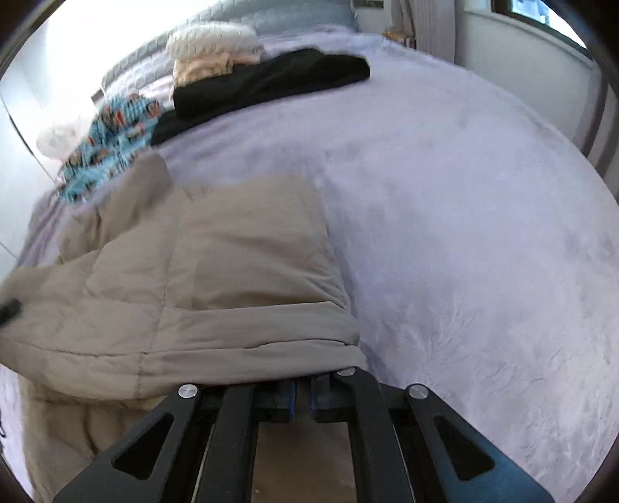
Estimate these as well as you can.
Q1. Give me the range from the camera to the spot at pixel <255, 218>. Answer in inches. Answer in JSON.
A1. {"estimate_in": 6.6}

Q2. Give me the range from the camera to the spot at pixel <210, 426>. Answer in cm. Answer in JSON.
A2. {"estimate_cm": 6.7}

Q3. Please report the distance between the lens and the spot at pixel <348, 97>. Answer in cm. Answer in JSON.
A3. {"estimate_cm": 34.2}

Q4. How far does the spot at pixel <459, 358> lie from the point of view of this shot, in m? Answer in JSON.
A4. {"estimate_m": 0.119}

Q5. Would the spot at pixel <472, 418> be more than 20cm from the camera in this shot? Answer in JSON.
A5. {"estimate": false}

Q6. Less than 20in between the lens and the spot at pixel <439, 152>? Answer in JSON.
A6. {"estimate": true}

